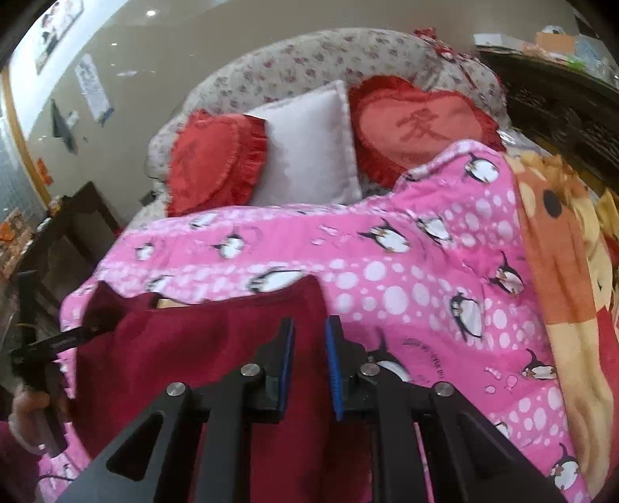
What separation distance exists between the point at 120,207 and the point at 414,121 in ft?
6.073

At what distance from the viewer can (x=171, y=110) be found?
3.038 ft

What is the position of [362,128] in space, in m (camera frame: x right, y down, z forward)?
(0.143, -0.332, 0.587)

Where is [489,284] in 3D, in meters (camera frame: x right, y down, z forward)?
(0.210, 0.037, 0.225)

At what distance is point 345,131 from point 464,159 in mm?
404

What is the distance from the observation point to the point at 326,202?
58.6cm

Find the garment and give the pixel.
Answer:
[184, 351]

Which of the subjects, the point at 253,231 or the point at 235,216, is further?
the point at 235,216

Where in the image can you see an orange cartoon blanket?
[563,292]

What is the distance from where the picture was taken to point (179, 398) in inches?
2.25

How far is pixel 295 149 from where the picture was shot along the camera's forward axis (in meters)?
0.562

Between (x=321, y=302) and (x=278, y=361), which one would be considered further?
(x=321, y=302)

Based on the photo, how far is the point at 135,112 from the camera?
911 mm

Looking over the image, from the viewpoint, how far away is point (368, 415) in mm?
60

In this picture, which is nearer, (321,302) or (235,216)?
(321,302)

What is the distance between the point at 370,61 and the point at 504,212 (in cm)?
62.1

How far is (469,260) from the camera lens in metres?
0.246

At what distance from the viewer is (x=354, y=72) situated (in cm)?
56.3

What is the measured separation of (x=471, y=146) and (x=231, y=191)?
0.507m
